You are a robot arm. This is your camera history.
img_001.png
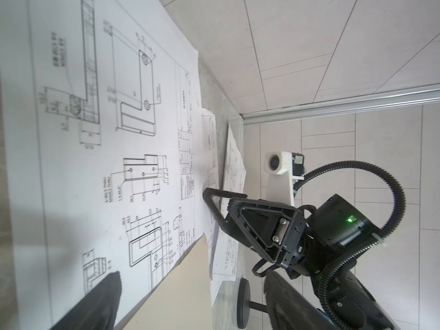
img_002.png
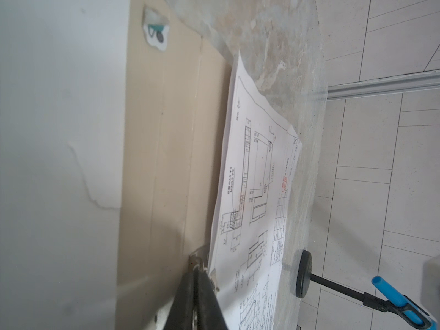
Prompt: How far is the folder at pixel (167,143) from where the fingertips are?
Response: 2.6 inches.

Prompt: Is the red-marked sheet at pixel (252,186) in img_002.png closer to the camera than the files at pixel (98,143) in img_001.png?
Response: Nope.

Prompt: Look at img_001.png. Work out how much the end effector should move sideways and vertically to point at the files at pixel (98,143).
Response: Left by 2.3 inches and up by 2.0 inches.

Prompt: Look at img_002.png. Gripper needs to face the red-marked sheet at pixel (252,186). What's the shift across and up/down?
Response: Right by 1.9 inches and up by 0.5 inches.

